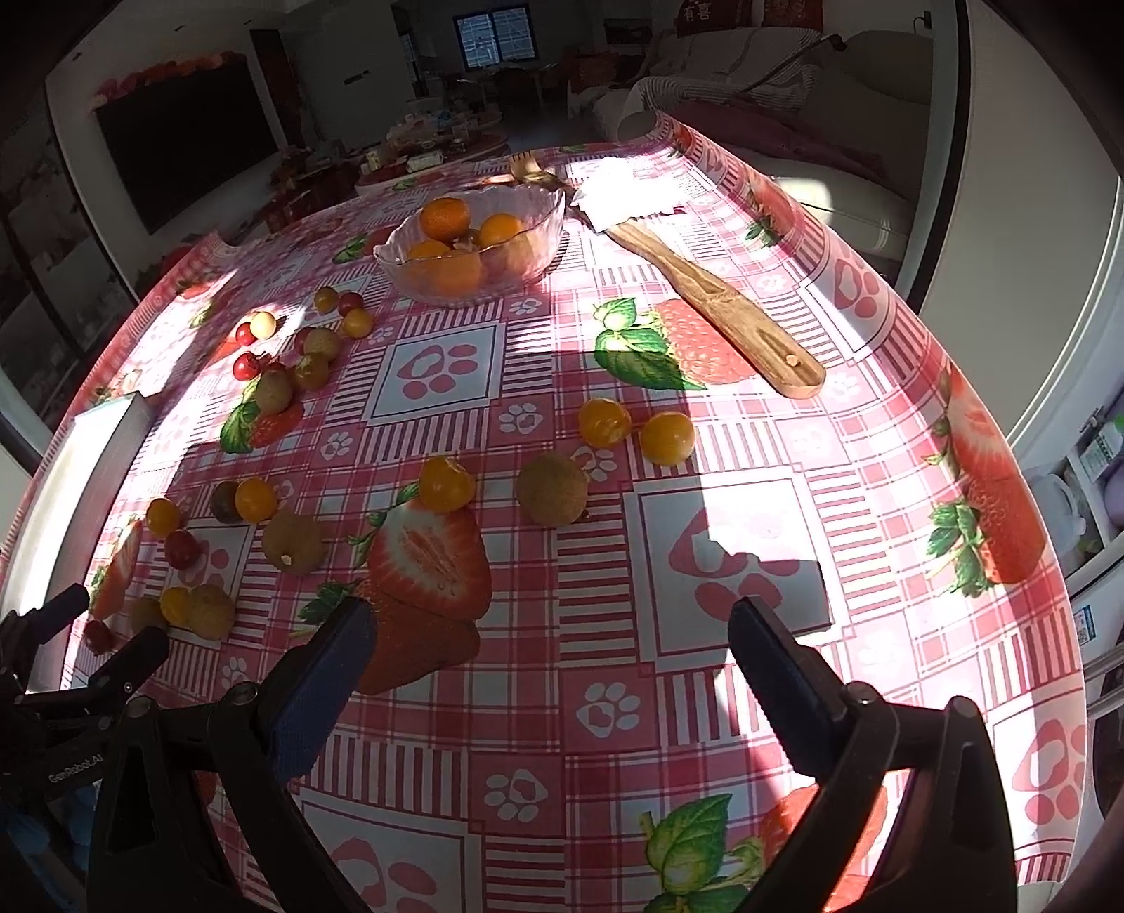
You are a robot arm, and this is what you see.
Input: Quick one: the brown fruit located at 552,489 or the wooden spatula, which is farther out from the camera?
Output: wooden spatula
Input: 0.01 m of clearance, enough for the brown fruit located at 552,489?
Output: No.
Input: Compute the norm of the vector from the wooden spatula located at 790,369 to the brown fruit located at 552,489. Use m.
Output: 0.13
